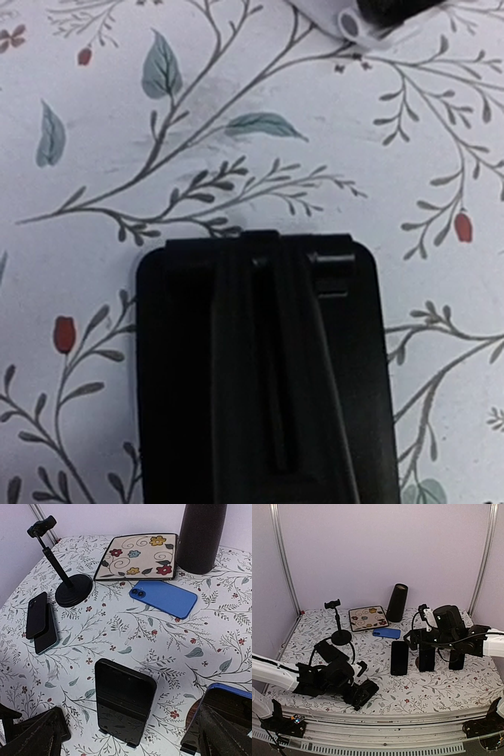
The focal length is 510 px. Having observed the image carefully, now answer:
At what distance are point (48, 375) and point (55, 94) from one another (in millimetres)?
97

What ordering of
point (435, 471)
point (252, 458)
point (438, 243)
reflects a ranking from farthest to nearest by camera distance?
point (438, 243)
point (435, 471)
point (252, 458)

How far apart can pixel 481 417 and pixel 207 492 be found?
0.286ft

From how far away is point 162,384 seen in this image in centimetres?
13.7

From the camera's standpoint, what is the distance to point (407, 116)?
0.17 metres

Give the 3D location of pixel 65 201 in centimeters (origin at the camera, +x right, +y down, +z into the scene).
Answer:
(-6.0, -1.7, 15.7)

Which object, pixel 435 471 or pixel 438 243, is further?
pixel 438 243

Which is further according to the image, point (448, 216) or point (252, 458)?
point (448, 216)

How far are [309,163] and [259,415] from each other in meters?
0.09

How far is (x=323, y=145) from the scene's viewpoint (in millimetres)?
166

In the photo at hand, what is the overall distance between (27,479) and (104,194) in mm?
91

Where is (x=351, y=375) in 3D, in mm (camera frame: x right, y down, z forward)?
(28, 34, 137)

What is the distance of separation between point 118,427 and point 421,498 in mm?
93

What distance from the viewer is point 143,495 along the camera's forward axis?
127 millimetres

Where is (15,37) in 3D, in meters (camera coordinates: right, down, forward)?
(-0.095, -0.085, 0.175)

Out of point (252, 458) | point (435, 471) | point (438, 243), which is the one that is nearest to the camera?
point (252, 458)

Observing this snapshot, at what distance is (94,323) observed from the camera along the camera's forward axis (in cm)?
14.6

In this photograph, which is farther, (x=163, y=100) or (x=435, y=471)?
(x=163, y=100)

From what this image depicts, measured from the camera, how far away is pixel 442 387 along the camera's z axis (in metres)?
0.14

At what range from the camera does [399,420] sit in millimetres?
141

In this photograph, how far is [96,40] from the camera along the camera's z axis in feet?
0.57

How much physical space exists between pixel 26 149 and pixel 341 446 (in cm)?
13.9

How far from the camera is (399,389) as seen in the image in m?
0.14
